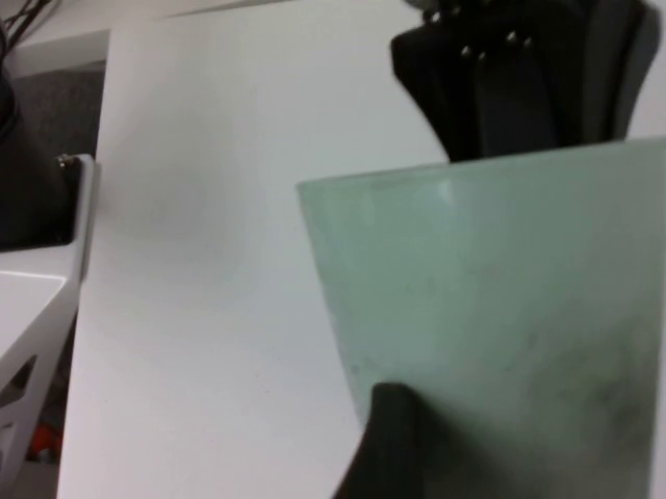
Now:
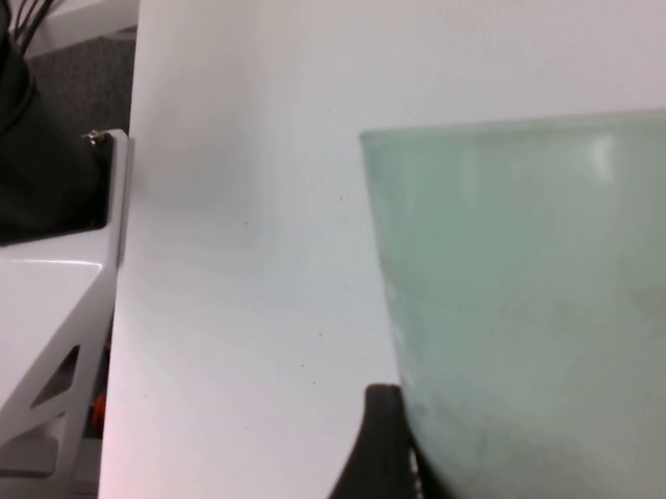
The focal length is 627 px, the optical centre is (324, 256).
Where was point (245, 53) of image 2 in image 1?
[208, 94]
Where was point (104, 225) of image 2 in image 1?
[70, 241]
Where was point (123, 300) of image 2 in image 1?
[86, 312]
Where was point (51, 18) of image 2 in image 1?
[21, 47]
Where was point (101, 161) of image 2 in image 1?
[70, 183]
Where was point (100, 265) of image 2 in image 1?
[64, 279]
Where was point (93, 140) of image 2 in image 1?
[62, 163]
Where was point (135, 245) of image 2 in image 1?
[99, 262]
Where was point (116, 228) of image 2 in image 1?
[80, 245]
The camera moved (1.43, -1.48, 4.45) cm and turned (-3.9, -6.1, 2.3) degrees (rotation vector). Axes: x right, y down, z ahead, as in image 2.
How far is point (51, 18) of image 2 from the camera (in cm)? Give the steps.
Match in image 1: (21, 47)
Lens distortion: small
With the camera's turn undone = (21, 47) rotated by (3.9, 6.1, -2.3) degrees = (85, 20)
Parallax in x = 85 - 51 = 34 px
Pixels from centre = 85 - 324 = -239 px
Depth = (focal length * move right - pixels from centre * move ahead) / parallax = (627 * 1.43 - (-239) * 4.45) / 34 = (896.61 - (-1063.55)) / 34 = 1960.16 / 34 = 57.7 cm
